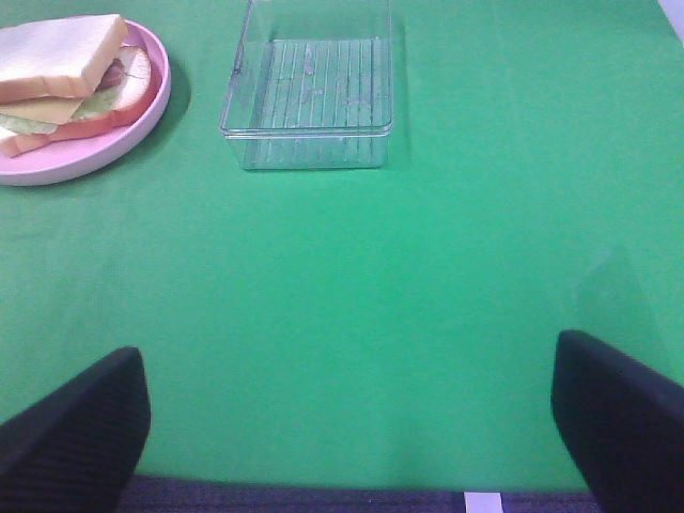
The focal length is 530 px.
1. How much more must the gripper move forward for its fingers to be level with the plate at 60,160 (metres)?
approx. 0.349 m
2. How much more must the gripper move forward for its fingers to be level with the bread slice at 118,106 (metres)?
approx. 0.372 m
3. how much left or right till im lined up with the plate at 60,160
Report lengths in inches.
9.0 in left
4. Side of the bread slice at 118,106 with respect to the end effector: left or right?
left
